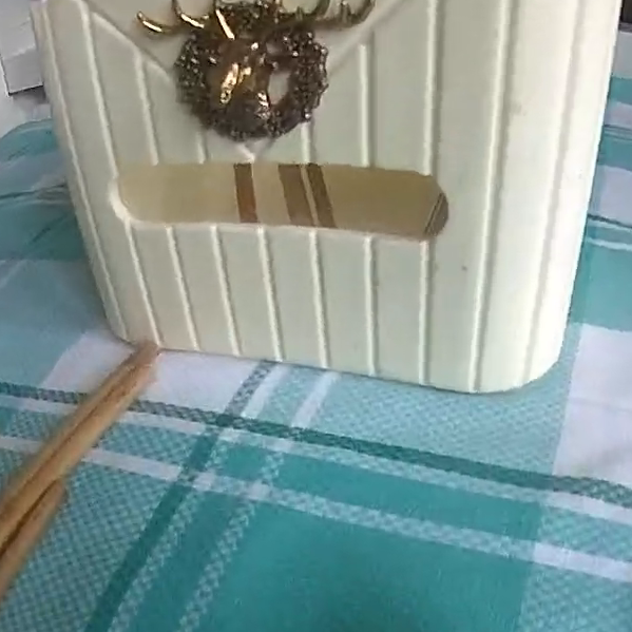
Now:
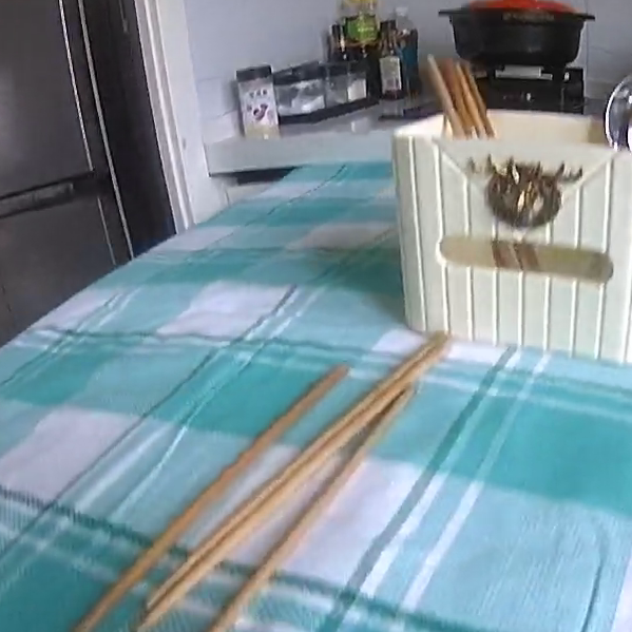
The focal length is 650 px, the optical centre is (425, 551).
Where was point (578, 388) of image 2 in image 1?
[375, 464]
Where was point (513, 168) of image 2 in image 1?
[219, 14]
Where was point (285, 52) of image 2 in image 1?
out of view
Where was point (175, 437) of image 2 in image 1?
out of view
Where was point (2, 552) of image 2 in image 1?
out of view
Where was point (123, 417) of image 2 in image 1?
out of view
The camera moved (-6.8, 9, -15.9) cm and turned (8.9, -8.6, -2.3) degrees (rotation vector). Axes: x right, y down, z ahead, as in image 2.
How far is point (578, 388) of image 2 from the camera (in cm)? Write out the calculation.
Match in image 1: (375, 464)
Lens distortion: too large to triangulate
Depth ≈ 32.9 cm
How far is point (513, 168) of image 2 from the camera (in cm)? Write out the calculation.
Match in image 1: (219, 14)
Lens distortion: too large to triangulate
Depth ≈ 28.5 cm
